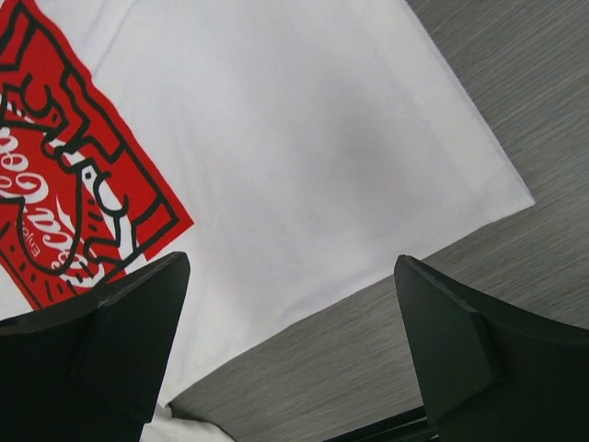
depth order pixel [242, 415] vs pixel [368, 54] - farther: pixel [242, 415]
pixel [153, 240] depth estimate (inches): 12.7
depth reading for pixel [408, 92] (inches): 9.0
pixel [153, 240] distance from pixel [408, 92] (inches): 9.6
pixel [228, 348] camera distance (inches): 12.8
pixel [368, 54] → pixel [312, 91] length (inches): 1.7
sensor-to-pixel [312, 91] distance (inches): 9.7
